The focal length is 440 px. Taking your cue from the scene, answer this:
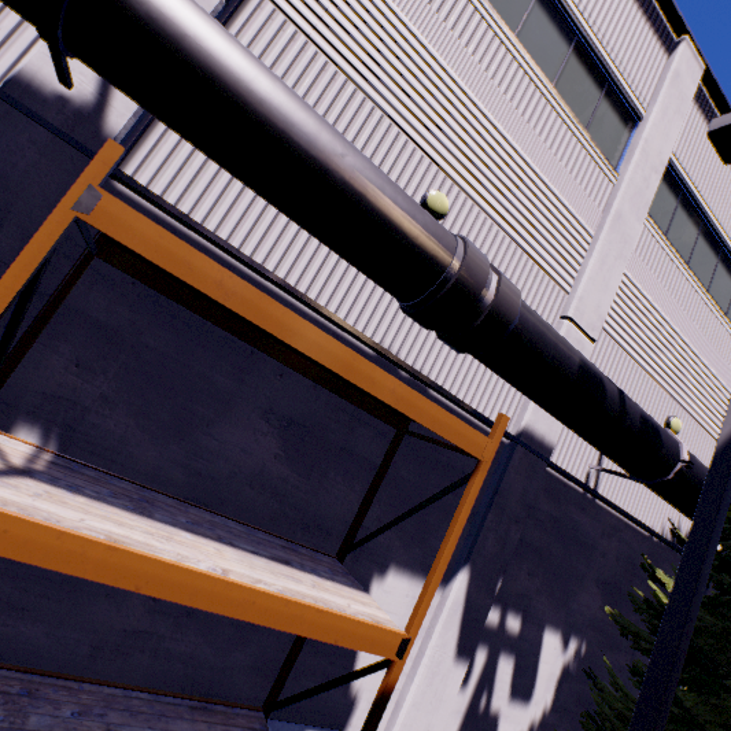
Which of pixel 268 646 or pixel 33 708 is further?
pixel 268 646

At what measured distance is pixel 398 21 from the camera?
20.6 ft

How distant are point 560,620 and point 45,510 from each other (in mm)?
9053

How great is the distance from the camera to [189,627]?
549cm

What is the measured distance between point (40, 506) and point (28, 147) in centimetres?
341

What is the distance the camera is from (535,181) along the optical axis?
25.3ft

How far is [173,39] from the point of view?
3589mm

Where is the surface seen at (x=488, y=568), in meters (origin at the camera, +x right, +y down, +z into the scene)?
(2.08, 3.40, 7.43)

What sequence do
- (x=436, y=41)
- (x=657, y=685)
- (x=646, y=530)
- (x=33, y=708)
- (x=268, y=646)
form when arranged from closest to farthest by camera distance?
(x=657, y=685), (x=33, y=708), (x=268, y=646), (x=436, y=41), (x=646, y=530)

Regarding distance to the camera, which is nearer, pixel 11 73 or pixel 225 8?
pixel 11 73

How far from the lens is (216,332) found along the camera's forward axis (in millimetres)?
5405

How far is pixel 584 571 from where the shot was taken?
8.95m

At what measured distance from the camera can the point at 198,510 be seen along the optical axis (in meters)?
5.21

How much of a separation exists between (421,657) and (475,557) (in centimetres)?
170

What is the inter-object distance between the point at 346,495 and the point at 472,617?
10.5ft

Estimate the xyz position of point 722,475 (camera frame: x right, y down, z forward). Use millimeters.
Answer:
(3421, 1049, 4131)

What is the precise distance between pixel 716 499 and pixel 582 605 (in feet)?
20.3

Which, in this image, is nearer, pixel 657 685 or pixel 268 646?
pixel 657 685

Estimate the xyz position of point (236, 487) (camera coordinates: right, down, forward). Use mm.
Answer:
(-1615, 1529, 5636)

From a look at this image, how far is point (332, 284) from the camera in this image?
6.06m

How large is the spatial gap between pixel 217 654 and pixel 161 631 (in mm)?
801

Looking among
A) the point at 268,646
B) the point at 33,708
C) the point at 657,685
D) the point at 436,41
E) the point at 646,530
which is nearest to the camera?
the point at 657,685

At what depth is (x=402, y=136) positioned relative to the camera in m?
6.42
